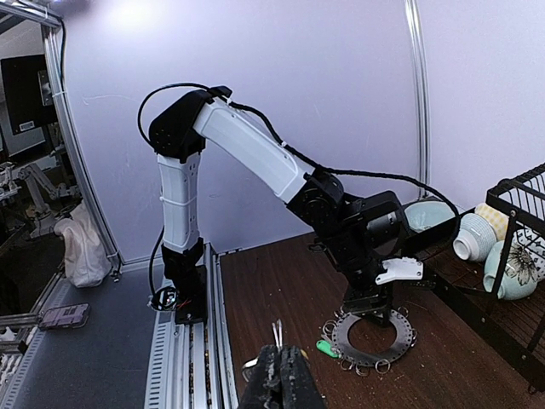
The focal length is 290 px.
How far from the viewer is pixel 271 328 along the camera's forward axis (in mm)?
503

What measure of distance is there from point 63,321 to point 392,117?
1.071 m

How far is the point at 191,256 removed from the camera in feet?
1.807

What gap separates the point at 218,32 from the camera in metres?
0.615

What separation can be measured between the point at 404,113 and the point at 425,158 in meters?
0.172

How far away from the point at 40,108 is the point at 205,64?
51.7cm

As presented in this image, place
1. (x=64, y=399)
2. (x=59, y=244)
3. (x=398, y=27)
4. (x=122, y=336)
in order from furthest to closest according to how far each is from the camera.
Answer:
(x=59, y=244)
(x=398, y=27)
(x=122, y=336)
(x=64, y=399)

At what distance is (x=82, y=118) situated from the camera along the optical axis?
2.009ft

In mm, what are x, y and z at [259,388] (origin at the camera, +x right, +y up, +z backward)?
(-4, -49, -65)

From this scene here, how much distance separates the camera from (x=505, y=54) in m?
0.452

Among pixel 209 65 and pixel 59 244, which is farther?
pixel 59 244

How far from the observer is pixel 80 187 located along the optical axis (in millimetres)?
664

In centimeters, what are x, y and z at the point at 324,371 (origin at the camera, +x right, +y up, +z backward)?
(7.5, -26.6, -39.5)

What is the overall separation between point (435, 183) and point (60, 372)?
1147 millimetres

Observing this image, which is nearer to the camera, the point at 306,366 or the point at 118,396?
the point at 306,366

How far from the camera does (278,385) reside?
6.9cm

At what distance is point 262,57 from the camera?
26.16 inches
